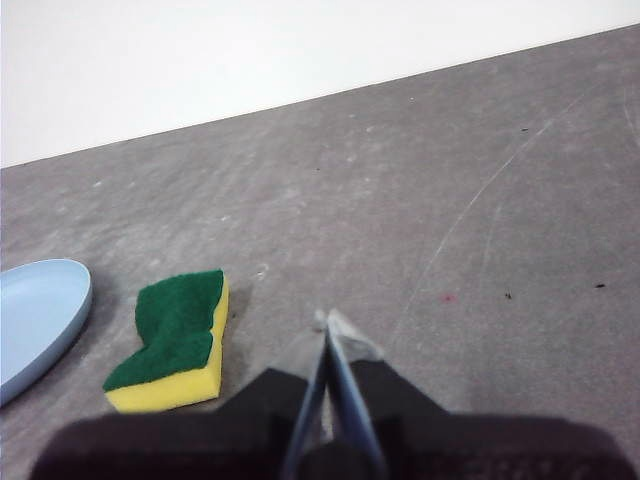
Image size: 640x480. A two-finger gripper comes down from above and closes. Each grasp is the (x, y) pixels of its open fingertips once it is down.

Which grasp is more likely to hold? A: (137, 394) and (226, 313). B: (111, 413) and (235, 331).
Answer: B

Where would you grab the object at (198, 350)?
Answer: [[135, 348], [231, 330]]

